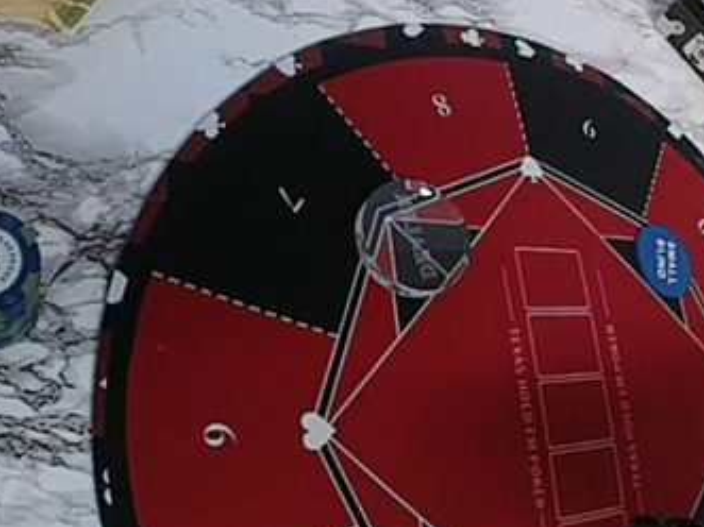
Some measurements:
<question>Looking at this photo, is the spot at (671, 128) or the spot at (377, 392) farther from where the picture was taken?</question>
<answer>Probably the spot at (671, 128).</answer>
<question>Compare the depth of the spot at (647, 491) and the mat located at (224, 432). Which is farther?</question>
<answer>The spot at (647, 491) is the more distant one.</answer>
<question>Would you say the spot at (426, 302) or the spot at (590, 94) is farther from the camera?</question>
<answer>I think the spot at (590, 94).</answer>
<question>From the camera, how far is the spot at (317, 211)?</question>
<answer>The spot at (317, 211) sits about 34.9 cm away.</answer>
